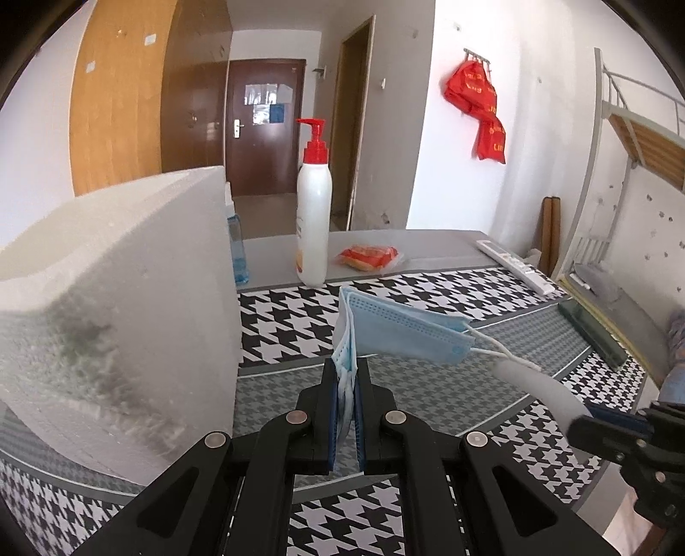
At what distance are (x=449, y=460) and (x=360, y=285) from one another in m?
0.287

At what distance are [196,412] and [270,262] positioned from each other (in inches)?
11.34

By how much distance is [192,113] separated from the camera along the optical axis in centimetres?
125.5

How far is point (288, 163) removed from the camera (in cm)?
329.1

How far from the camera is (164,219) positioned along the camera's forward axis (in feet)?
0.263

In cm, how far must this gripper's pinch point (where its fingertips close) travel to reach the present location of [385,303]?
5.1

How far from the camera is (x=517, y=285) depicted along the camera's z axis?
0.390m

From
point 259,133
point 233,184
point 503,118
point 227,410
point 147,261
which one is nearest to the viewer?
point 147,261

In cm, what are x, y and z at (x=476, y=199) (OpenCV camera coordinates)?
(83.0, -61.4, 142.7)

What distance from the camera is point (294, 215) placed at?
276.2cm

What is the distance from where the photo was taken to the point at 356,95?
2.047 meters

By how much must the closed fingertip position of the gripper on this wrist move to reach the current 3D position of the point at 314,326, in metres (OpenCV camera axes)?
(-0.031, -0.005, 0.140)

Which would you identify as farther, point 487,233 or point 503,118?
point 487,233

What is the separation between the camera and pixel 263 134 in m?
2.936

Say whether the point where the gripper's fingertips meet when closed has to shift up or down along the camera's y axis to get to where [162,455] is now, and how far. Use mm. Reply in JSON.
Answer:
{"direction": "down", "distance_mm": 28}

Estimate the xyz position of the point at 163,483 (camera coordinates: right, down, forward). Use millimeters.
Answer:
(-48, 49, 44)

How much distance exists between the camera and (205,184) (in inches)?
4.94

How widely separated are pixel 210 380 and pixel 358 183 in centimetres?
203.9

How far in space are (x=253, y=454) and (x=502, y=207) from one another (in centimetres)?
197.2

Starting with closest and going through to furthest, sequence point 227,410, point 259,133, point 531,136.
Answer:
point 227,410 < point 531,136 < point 259,133

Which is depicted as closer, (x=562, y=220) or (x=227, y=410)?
(x=227, y=410)

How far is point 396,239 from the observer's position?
0.478 m

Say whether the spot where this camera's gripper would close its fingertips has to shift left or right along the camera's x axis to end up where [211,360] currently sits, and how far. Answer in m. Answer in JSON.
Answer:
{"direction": "left", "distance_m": 0.078}

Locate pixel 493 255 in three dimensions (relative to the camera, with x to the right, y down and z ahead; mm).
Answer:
(292, -83, 454)

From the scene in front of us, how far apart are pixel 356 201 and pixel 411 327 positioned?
2.015m

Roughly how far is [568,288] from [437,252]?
1.229 m
